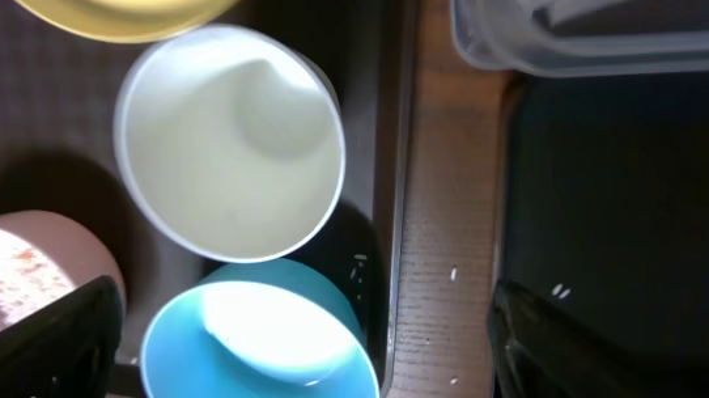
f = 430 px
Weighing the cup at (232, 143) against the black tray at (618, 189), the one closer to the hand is the cup.
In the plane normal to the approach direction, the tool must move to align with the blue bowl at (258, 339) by three centimetres to the left and thirteen centimetres down.
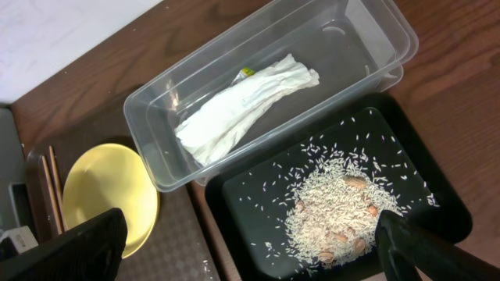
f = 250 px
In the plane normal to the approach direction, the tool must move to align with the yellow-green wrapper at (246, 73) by zero centimetres to the left and one centimetre up.
